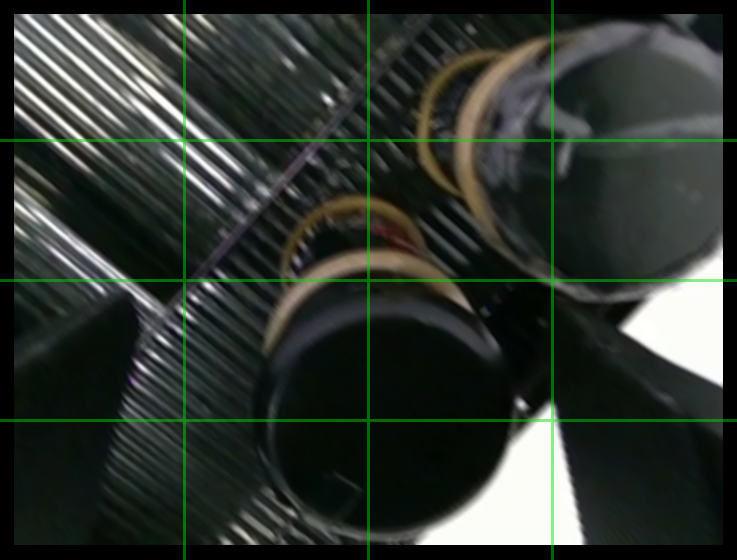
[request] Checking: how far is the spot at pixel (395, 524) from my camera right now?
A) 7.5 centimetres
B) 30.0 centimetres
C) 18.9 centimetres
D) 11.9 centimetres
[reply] D
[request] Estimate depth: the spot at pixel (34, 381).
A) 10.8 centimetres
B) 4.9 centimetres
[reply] A
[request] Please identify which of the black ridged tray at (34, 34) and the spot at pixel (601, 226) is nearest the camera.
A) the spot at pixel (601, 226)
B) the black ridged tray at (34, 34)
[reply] A
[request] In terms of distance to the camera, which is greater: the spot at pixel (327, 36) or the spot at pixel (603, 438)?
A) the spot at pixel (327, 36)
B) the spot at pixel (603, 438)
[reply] A
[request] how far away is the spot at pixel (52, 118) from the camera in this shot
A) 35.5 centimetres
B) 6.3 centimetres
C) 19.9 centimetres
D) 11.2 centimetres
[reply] C
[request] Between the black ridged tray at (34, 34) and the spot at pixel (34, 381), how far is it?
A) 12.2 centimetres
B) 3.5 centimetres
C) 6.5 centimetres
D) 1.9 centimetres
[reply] A
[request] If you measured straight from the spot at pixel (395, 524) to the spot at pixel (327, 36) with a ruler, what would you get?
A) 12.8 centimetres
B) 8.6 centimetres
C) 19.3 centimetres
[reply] A
